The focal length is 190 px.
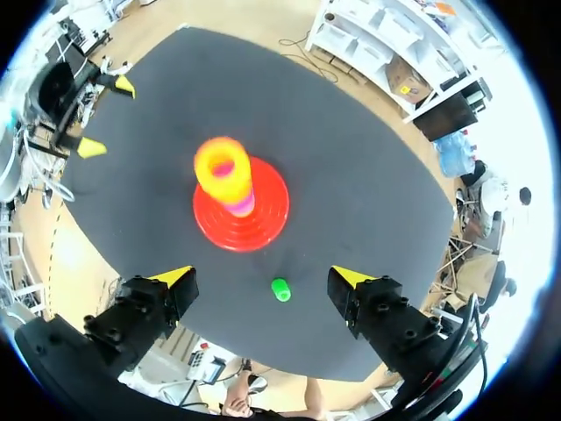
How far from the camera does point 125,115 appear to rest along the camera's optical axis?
12.45 inches

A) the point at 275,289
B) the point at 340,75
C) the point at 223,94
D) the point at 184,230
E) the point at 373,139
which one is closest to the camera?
the point at 275,289

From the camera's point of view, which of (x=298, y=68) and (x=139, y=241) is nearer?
(x=139, y=241)

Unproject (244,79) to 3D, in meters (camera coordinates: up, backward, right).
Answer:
(0.289, -0.354, -0.056)

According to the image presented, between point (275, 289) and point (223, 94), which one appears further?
point (223, 94)

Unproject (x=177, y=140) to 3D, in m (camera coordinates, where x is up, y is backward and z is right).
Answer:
(0.131, -0.329, -0.187)

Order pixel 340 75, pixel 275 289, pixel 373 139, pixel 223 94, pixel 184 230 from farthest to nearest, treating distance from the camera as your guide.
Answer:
1. pixel 340 75
2. pixel 373 139
3. pixel 223 94
4. pixel 184 230
5. pixel 275 289

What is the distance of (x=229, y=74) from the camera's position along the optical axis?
351 mm

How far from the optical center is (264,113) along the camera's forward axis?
0.351 m

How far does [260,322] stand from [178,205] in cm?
28.2

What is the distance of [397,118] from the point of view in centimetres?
119.1

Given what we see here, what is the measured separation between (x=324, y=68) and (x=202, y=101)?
4.468 feet

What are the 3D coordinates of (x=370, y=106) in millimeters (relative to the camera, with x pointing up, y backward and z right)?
(793, -1179, 811)

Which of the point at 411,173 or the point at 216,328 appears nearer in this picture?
the point at 216,328

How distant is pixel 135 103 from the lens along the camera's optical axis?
32.1cm

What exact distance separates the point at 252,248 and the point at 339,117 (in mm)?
338

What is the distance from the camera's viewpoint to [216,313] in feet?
1.031

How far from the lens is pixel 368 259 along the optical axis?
0.354m

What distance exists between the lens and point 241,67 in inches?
14.00

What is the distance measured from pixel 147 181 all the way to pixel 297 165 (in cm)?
30.5

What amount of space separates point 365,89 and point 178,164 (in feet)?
5.181

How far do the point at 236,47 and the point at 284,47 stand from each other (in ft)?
4.075

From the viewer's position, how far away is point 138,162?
1.037 feet
